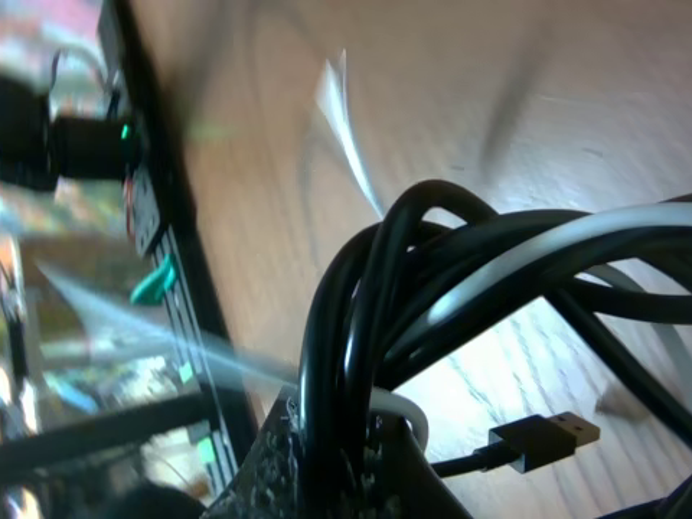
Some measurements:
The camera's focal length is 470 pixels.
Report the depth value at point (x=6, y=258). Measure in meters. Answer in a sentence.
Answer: Point (x=6, y=258) appears at a camera distance of 1.382 m.
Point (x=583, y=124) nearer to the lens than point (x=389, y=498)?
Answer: No.
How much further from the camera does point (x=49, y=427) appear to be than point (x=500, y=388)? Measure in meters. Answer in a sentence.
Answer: Along the optical axis, point (x=49, y=427) is offset behind point (x=500, y=388) by 0.119 m.
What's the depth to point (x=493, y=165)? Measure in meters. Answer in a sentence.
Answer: From where the picture was taken, point (x=493, y=165) is about 0.182 m away.
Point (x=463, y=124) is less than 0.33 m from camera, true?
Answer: Yes.
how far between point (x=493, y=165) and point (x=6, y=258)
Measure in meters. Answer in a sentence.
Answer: The vector from point (x=493, y=165) to point (x=6, y=258) has a length of 1.633 m.
